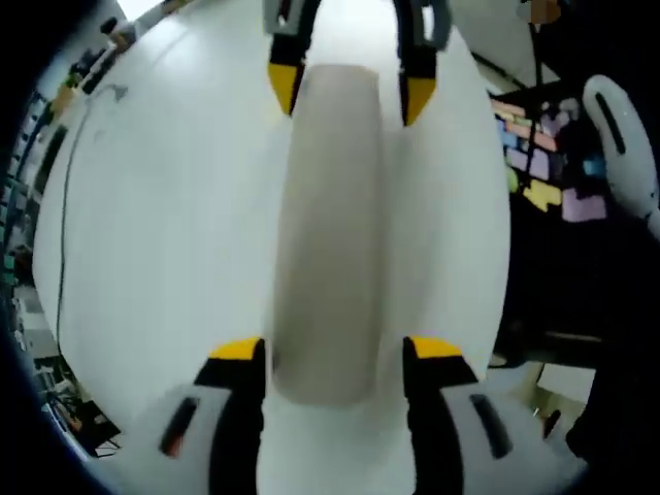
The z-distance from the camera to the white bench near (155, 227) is 130 millimeters.
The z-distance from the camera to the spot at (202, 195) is 135 millimeters.
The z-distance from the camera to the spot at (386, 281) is 129 millimeters.
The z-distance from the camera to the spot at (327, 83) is 125 millimeters.
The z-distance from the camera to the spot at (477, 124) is 154 millimeters.
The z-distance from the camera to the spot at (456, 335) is 125 millimeters.
